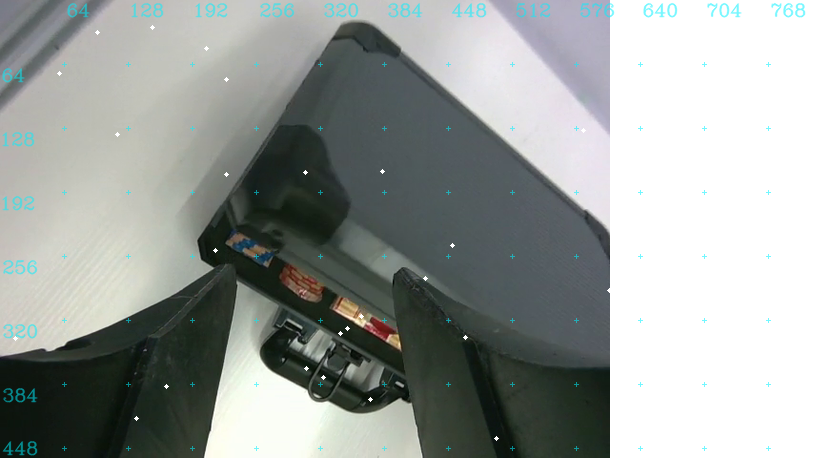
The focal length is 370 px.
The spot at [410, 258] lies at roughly 275 mm from the camera.
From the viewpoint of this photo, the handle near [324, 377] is 345 mm away.
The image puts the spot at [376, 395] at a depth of 357 mm.
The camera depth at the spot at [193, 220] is 339 mm.
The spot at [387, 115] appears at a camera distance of 295 mm.
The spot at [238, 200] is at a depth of 263 mm.
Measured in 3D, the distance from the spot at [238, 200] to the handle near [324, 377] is 189 mm.
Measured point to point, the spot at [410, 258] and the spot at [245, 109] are 210 mm apart.
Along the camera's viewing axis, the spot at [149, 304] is 325 mm out.
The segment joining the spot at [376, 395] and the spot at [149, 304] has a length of 228 mm.
